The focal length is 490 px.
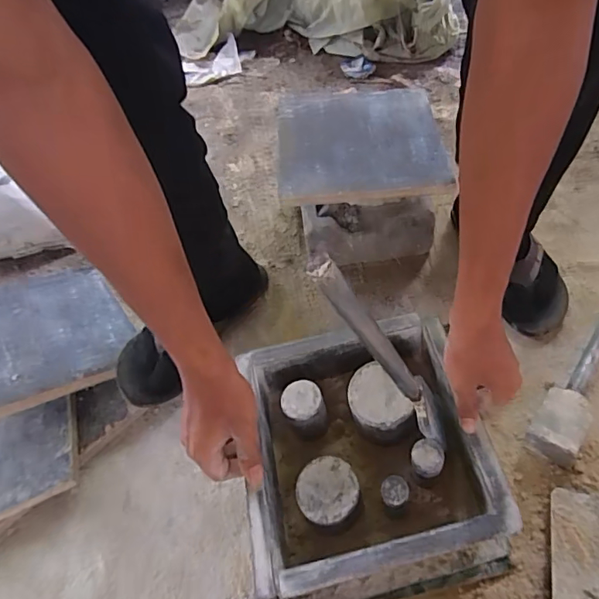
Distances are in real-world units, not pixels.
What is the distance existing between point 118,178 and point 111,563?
17.76 inches

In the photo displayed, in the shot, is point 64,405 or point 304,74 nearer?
point 64,405

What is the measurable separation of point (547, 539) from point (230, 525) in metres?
0.35

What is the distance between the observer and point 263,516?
0.48 m

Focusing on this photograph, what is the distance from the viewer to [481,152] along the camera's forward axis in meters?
0.35

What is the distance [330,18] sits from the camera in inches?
45.99

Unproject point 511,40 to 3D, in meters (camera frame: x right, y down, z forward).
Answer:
(0.138, -0.169, 0.290)

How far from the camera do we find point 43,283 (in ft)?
2.83

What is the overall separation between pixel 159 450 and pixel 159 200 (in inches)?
14.91

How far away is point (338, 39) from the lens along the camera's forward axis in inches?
46.72

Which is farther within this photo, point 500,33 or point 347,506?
point 347,506

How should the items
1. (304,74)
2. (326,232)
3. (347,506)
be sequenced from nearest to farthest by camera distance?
(347,506)
(326,232)
(304,74)

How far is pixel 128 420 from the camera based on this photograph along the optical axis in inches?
26.89

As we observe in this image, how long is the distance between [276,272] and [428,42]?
0.75m

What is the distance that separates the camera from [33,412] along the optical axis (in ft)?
2.29

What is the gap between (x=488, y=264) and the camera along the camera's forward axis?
1.259ft

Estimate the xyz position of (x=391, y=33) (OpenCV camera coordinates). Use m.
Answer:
(0.232, -0.659, 1.135)

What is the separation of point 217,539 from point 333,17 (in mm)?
1141

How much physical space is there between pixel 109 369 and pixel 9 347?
0.470 feet

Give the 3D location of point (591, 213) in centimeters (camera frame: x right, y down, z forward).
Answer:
(49.4, -14.6, 75.6)

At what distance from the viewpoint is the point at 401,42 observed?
1129mm

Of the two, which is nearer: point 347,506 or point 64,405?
point 347,506

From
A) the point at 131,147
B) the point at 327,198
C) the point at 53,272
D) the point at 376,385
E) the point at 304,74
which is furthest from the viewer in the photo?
the point at 304,74
